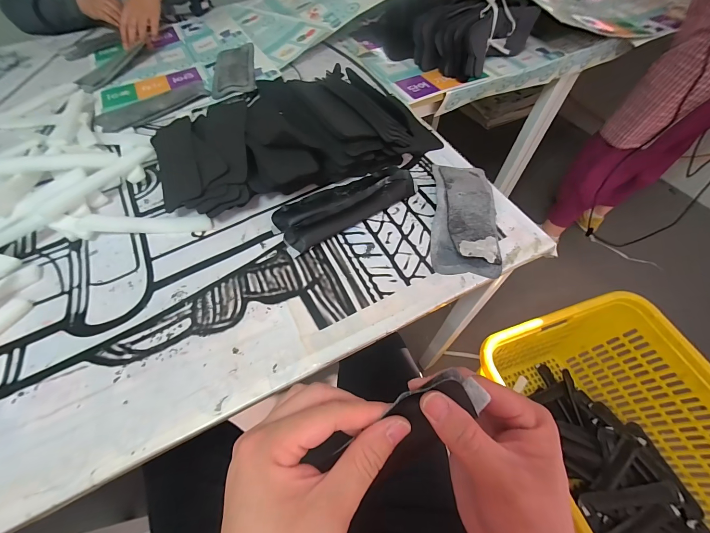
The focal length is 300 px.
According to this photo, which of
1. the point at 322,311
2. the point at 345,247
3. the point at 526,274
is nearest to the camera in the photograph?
the point at 322,311

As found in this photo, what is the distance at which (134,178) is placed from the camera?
1.755 feet

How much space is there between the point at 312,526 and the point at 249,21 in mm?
1241

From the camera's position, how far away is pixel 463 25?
66.0 centimetres

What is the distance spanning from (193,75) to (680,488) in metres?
1.707

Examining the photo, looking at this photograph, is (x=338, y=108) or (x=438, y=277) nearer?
(x=438, y=277)

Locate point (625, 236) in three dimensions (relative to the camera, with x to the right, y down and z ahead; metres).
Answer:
(1.252, -0.137, 1.382)

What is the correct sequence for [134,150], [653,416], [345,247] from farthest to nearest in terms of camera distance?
[653,416]
[134,150]
[345,247]

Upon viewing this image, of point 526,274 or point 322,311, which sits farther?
point 526,274

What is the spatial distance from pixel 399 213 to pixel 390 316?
181 mm

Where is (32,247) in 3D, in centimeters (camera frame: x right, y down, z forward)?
(-50.6, -3.1, 46.9)

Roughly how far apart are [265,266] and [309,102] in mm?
307

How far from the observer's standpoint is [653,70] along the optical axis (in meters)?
0.899

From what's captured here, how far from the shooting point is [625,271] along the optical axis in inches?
56.70

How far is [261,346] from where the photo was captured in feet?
1.195

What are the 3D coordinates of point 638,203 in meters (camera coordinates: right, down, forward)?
(1.253, -0.277, 1.320)

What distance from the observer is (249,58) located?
0.755 metres

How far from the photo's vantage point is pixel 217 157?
0.481 meters

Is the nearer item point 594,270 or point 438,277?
point 438,277

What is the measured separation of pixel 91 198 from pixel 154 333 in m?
0.301

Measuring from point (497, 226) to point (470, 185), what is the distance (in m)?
0.080

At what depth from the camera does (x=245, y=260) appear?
17.19 inches

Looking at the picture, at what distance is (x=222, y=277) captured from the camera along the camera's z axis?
0.423 m
